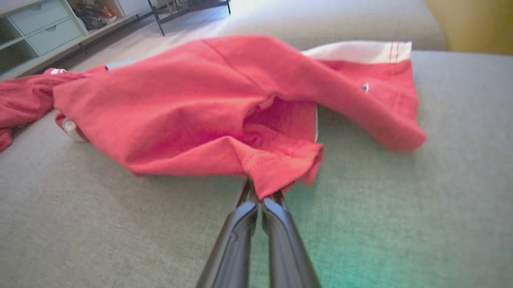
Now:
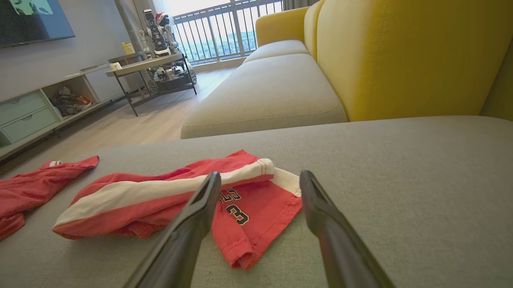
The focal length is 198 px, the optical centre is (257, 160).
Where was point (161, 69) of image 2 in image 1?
out of view
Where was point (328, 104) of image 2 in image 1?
[428, 26]
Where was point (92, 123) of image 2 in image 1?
[118, 40]
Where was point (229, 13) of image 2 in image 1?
out of view
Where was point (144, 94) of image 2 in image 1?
[173, 11]
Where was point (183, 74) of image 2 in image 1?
out of view
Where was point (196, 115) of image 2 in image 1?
[232, 27]
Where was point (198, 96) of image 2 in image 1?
[233, 14]
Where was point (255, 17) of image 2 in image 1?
out of view
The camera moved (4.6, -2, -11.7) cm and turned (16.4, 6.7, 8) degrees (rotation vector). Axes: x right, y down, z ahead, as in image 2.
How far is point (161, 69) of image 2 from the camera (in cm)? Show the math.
Same point in image 1: out of view, so can't triangulate
Estimated depth ≈ 281.9 cm
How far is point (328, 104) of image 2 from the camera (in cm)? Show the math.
Same point in image 1: (428, 26)
Lens distortion: too large to triangulate
Estimated depth ≈ 60.8 cm
